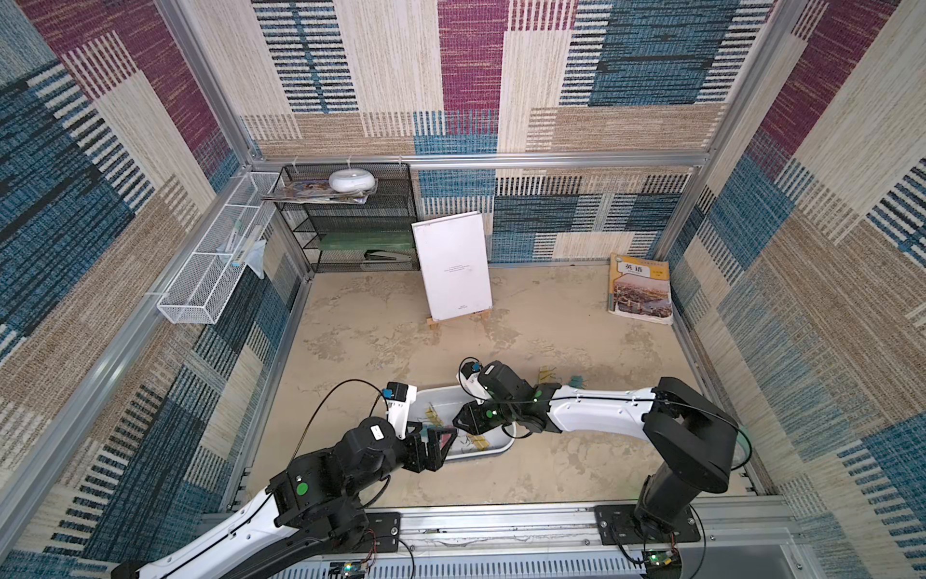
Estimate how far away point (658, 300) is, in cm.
111.5
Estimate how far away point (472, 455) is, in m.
0.781
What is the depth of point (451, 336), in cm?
105.4
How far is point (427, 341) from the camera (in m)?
1.045
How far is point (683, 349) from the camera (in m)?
1.042
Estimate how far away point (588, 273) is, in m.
1.208
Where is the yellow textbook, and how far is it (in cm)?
(639, 288), 114.8 cm
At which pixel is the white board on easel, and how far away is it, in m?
(456, 275), 0.959 m
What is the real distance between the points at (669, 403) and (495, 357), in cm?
54.0
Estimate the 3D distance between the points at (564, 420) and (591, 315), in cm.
55.9
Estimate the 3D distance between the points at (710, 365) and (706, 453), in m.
0.659
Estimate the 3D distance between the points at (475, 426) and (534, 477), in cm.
21.5
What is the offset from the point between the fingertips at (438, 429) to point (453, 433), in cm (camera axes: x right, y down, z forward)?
3.1, -0.8, -4.4
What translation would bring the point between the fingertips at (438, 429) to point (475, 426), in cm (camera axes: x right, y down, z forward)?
7.4, 0.4, 2.7
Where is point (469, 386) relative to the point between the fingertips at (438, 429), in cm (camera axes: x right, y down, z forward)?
6.0, -6.4, 8.3
